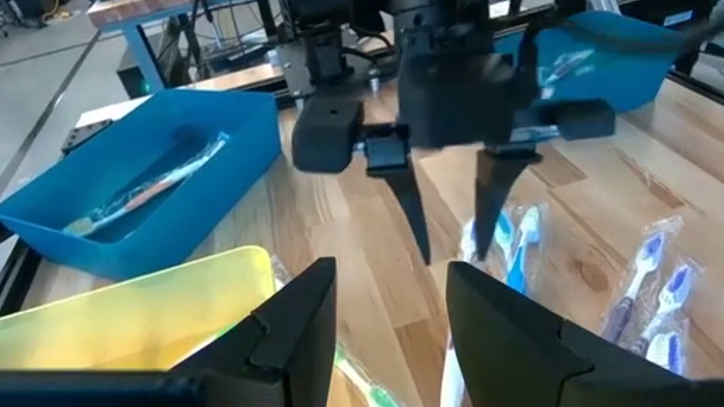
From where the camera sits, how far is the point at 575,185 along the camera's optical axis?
16.54 inches

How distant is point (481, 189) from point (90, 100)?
3478 mm

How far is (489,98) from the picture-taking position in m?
0.215

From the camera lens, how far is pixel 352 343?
32.6 centimetres

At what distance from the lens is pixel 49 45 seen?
170.60 inches

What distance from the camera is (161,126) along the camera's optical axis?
0.579 metres

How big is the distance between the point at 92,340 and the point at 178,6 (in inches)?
54.48

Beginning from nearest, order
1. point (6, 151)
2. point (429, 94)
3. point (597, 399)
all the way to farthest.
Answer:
point (597, 399)
point (429, 94)
point (6, 151)

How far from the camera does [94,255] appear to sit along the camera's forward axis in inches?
14.73

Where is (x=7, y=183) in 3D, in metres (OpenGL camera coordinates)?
(-1.898, 0.105, -2.352)

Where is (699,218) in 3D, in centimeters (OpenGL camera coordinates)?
(27.0, -1.2, -36.4)

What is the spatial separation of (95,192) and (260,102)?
216mm

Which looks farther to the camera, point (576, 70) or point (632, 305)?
point (576, 70)

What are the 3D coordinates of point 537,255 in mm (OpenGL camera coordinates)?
(139, -41, -360)

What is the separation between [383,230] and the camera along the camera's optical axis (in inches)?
16.35

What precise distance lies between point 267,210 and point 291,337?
40.8 cm

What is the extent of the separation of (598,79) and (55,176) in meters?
0.568

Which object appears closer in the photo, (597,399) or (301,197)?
(597,399)

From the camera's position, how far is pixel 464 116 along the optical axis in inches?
8.69

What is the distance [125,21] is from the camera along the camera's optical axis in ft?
4.668

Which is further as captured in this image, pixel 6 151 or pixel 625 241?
pixel 6 151

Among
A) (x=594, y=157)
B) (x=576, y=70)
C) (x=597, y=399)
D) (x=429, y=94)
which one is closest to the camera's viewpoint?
(x=597, y=399)

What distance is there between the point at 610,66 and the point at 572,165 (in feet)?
0.348
